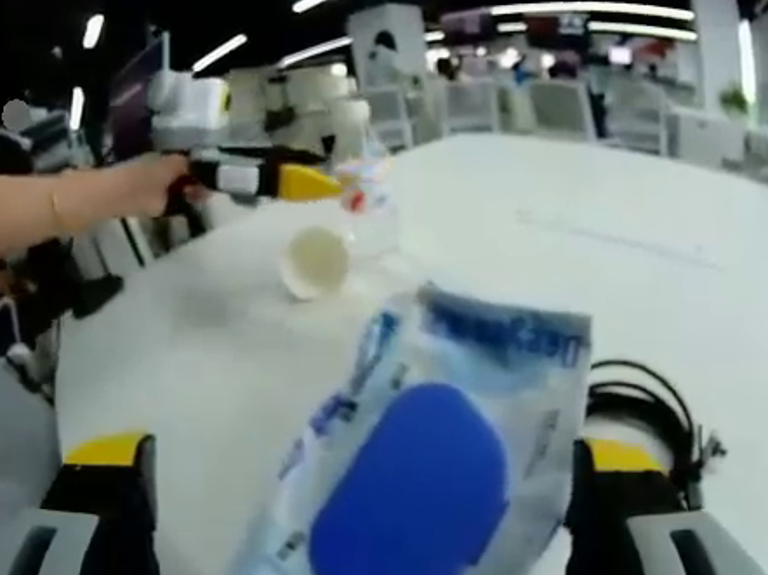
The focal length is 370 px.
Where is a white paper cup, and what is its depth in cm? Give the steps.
Pixel: (315, 259)
Edge pixels: (281, 273), (347, 251)
Apparent size = √((347 - 281)² + (273 - 251)²) = 70 px
Actual size ≈ 6.8 cm
Distance = focal length × actual size / apparent size = 370 × 6.8 / 70 = 35.9 cm
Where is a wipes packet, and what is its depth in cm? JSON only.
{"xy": [419, 499], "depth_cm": 13.5}
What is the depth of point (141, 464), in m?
0.08
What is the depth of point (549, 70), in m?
1.92
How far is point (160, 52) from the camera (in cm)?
50.2
